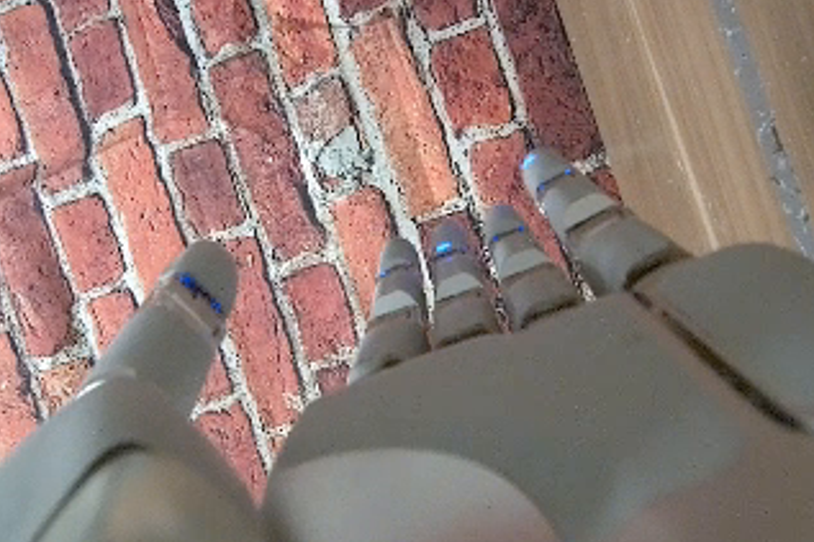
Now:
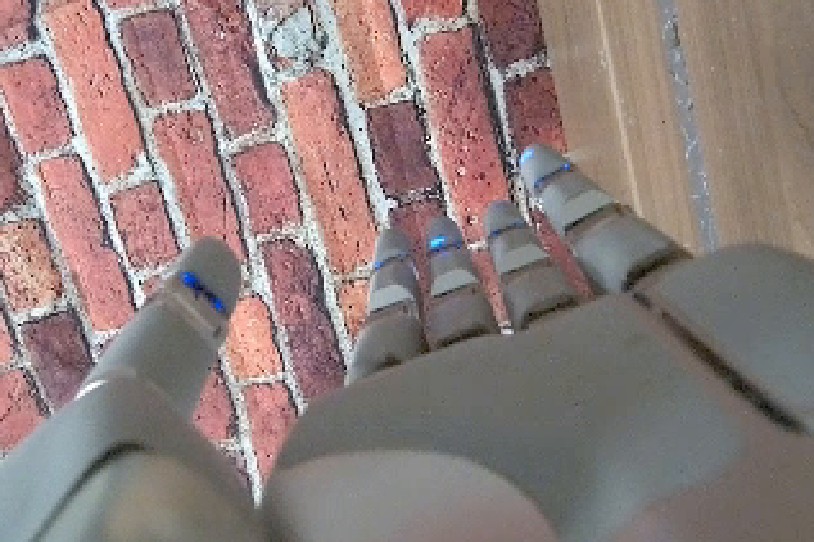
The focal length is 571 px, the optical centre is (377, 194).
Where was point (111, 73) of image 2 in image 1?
[162, 205]
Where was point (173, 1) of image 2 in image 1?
[221, 131]
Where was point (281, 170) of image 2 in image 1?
[333, 292]
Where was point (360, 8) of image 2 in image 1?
[406, 122]
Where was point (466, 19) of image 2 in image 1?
[515, 124]
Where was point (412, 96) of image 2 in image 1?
[465, 206]
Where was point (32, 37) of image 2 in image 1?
[86, 176]
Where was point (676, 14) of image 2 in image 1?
[773, 116]
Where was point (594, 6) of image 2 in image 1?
[661, 106]
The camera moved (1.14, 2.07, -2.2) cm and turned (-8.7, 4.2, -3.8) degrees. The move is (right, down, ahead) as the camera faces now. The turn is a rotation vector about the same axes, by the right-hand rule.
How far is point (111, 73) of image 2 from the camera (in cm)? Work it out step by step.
In image 1: (162, 205)
Lens distortion: small, but non-square pixels can throw off triangulation
Depth by eye ≈ 57.3 cm
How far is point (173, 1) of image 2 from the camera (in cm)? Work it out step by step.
In image 1: (221, 131)
Lens distortion: small, but non-square pixels can throw off triangulation
Depth by eye ≈ 55.8 cm
